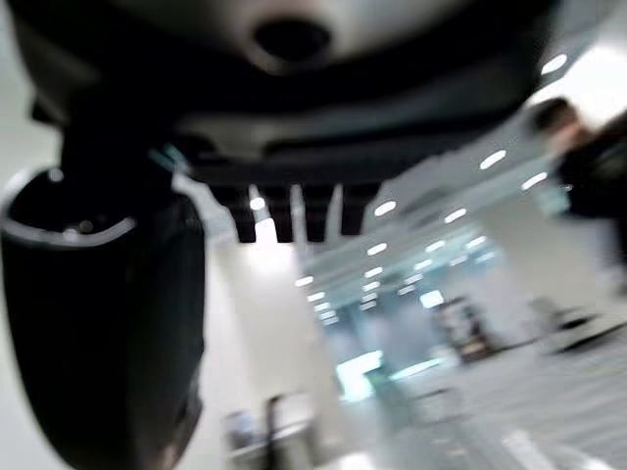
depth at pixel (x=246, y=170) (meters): 0.071
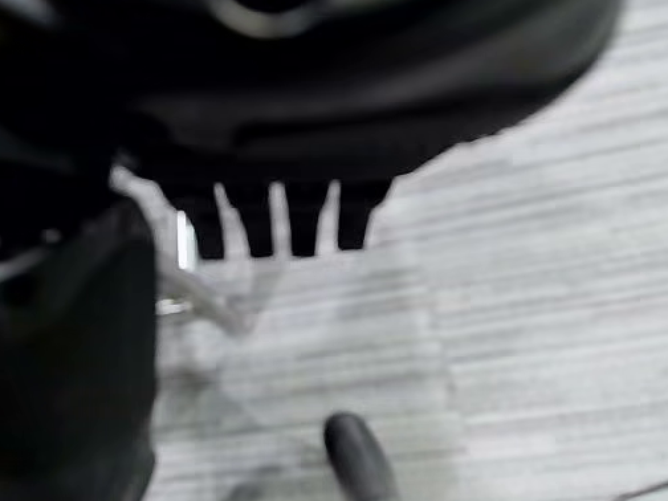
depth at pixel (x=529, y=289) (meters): 0.585
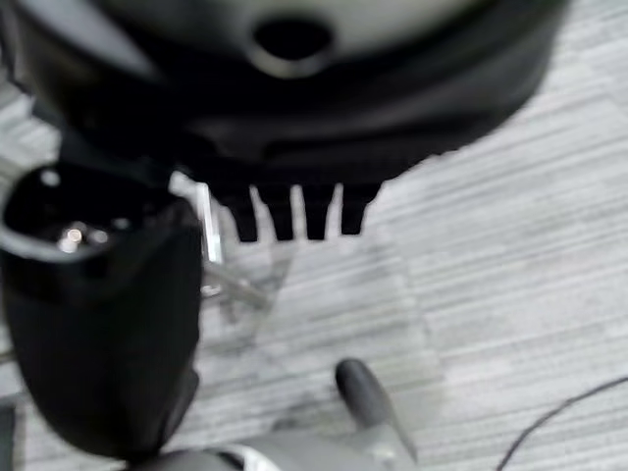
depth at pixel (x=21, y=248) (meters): 0.063
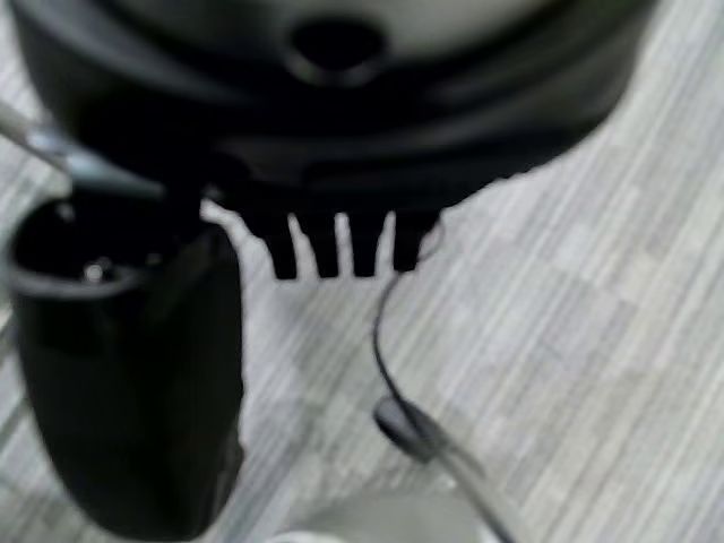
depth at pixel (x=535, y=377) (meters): 0.546
